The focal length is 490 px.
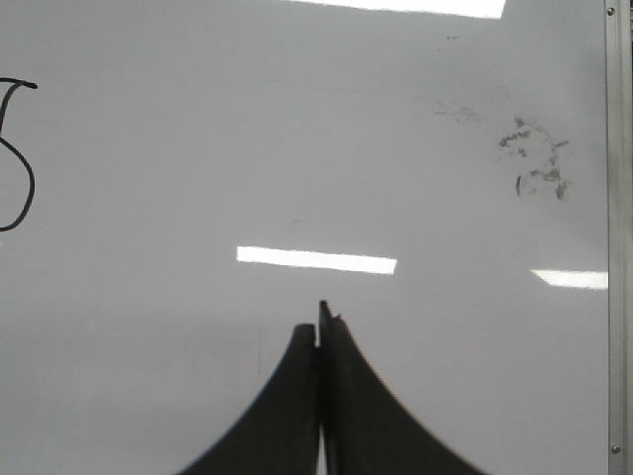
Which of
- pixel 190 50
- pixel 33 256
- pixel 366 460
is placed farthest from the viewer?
pixel 190 50

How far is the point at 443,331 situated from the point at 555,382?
8.2 cm

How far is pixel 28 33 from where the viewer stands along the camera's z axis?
0.341 metres

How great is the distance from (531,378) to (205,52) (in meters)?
0.319

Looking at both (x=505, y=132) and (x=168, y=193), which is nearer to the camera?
(x=168, y=193)

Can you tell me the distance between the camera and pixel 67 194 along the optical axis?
32.9 centimetres

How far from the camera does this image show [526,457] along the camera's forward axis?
32.4 cm

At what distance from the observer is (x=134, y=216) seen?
33.0 cm

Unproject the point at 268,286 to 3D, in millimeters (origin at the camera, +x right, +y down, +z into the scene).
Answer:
(-31, 41, 330)

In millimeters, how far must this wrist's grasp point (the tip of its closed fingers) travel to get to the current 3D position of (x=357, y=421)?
44

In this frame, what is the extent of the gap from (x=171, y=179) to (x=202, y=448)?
0.583 feet

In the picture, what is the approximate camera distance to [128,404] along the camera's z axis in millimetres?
315

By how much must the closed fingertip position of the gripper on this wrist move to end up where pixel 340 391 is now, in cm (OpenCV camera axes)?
(0.2, -0.4, -3.4)

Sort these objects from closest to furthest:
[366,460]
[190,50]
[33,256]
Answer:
[366,460] < [33,256] < [190,50]

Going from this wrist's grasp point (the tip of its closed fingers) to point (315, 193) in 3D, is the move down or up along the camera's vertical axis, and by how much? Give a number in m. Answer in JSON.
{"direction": "up", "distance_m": 0.055}

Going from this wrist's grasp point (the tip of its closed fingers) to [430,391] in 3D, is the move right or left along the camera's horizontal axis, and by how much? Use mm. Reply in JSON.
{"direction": "right", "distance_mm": 75}

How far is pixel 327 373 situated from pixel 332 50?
1.010 feet

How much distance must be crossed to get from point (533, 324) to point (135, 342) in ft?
0.878

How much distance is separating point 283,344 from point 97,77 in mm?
224

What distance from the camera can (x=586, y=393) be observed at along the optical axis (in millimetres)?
332

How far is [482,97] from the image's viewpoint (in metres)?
0.358

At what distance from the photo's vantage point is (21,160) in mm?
330

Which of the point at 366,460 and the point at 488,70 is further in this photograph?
the point at 488,70

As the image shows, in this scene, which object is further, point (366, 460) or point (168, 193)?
point (168, 193)

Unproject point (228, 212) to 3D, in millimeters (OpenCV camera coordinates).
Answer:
(-58, -10, 335)

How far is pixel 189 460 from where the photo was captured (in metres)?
0.313

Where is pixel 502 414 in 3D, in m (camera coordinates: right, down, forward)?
(0.126, 0.125, 0.328)
